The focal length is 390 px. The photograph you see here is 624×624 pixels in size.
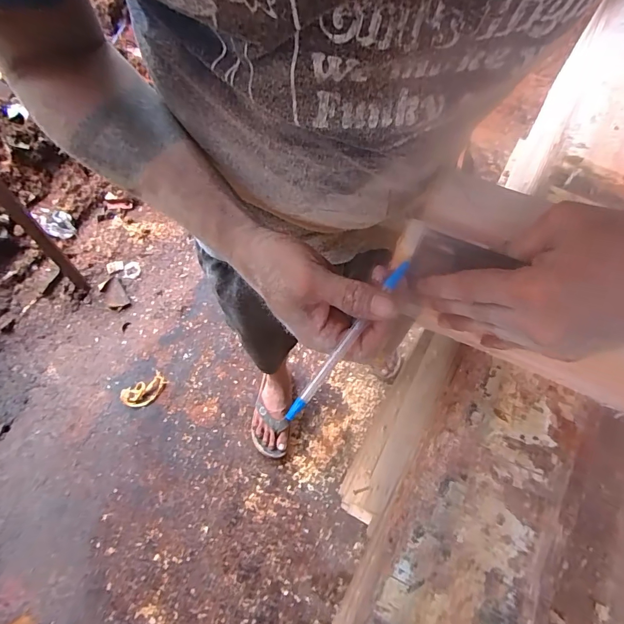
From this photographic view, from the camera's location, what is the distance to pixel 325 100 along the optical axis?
24.1 centimetres

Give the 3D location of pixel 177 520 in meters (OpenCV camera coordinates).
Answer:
(-0.354, 0.549, 1.021)

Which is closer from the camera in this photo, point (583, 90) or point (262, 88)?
point (262, 88)

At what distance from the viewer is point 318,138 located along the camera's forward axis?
0.26 metres

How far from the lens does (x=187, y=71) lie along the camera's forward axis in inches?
10.57

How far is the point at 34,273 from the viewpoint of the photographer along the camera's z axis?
4.279ft

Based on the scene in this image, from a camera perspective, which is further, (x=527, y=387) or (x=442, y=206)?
(x=527, y=387)

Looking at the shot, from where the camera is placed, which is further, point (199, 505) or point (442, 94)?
point (199, 505)

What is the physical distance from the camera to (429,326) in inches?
13.75

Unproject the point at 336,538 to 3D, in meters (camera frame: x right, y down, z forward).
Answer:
(0.062, 0.586, 1.004)

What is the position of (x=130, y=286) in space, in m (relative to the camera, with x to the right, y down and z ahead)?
(-0.616, -0.085, 1.319)

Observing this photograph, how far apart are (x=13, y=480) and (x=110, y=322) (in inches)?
19.90

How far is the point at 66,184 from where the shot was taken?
138.4 centimetres

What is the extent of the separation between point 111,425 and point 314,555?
2.178 feet

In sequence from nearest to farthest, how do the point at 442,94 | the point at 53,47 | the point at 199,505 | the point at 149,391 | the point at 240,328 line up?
the point at 442,94 < the point at 53,47 < the point at 240,328 < the point at 199,505 < the point at 149,391

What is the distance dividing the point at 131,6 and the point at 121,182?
0.12 metres

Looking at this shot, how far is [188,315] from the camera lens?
1257 mm

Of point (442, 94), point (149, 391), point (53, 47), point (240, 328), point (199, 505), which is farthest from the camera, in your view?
point (149, 391)

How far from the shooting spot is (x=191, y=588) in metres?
0.97

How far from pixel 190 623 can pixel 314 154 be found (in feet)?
3.72

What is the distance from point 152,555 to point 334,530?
0.47m

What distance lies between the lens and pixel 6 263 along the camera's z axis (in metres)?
1.28

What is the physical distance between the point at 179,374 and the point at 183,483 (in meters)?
0.31
